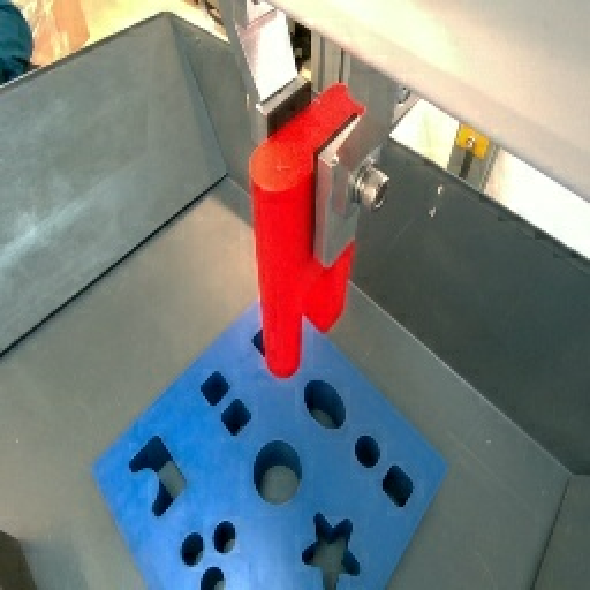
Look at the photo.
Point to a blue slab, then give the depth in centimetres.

(254, 473), 32.1 cm

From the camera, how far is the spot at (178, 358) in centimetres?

It's 42.6 cm away.

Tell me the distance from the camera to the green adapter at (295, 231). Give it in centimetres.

I can't see the green adapter here.

